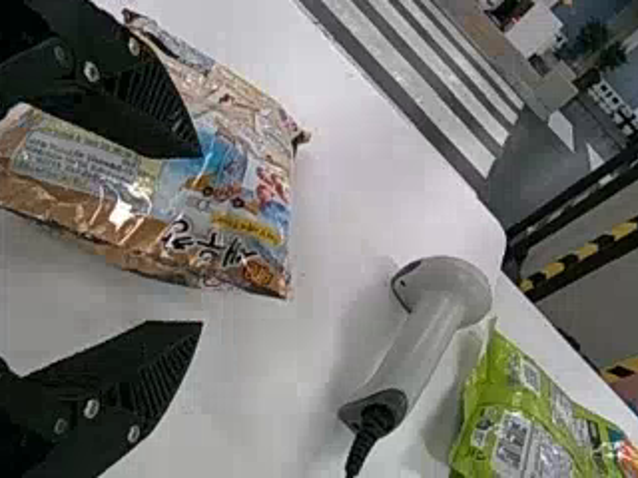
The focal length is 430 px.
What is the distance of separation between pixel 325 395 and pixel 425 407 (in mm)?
97

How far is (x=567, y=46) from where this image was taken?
40.244 ft

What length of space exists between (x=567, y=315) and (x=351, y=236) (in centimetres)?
229.2

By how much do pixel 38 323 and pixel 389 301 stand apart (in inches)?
10.01

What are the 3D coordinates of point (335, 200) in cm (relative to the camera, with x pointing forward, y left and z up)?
(41.0, -1.7, 3.7)

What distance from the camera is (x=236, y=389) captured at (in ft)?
0.827

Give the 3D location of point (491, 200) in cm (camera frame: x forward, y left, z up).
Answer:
(284.1, -115.8, 26.2)

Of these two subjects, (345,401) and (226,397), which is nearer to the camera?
(226,397)

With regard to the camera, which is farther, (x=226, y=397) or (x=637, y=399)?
(x=637, y=399)

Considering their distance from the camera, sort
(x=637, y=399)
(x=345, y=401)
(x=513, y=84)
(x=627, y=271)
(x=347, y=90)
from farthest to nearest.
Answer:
1. (x=513, y=84)
2. (x=637, y=399)
3. (x=627, y=271)
4. (x=347, y=90)
5. (x=345, y=401)

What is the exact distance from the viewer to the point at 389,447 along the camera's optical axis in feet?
0.968

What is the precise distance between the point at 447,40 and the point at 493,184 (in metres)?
2.599

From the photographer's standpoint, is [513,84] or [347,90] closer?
[347,90]

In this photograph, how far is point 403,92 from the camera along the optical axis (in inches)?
116.88

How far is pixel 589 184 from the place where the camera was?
2302 millimetres

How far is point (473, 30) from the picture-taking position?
627.0cm

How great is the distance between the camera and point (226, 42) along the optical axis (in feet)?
1.495

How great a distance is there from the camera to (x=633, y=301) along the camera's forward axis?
2.039m

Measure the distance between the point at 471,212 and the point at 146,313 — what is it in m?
0.456

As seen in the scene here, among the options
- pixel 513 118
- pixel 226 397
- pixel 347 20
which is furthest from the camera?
pixel 513 118

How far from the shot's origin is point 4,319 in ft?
0.695

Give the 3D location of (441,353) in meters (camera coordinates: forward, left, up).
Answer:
(0.295, -0.085, -0.079)

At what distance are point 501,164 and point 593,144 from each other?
18.773ft
